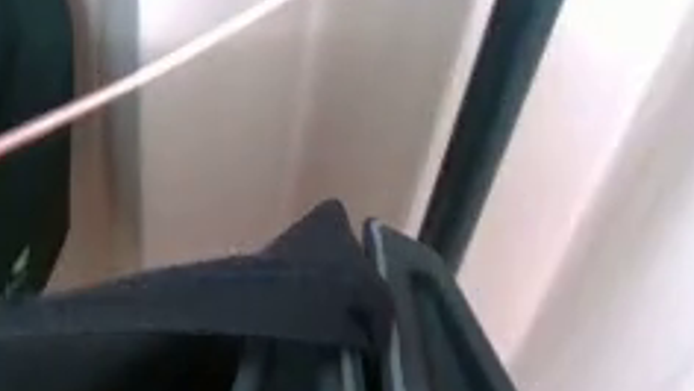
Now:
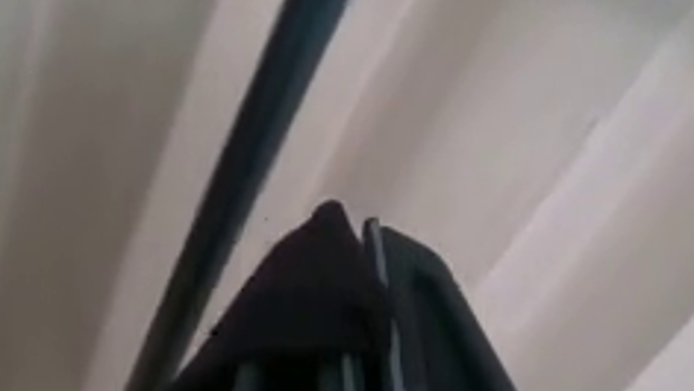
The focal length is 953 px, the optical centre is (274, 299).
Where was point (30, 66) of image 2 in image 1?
[306, 55]
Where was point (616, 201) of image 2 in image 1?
out of view
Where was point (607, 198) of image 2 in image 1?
out of view
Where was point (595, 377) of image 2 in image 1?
out of view
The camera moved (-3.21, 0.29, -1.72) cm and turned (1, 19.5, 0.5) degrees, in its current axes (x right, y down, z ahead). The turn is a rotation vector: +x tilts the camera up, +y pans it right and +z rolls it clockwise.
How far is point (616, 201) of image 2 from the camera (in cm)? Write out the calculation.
Same point in image 1: out of view, so can't triangulate
Estimated depth: about 67.7 cm
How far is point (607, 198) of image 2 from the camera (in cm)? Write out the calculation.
Same point in image 1: out of view, so can't triangulate
Estimated depth: about 67.3 cm
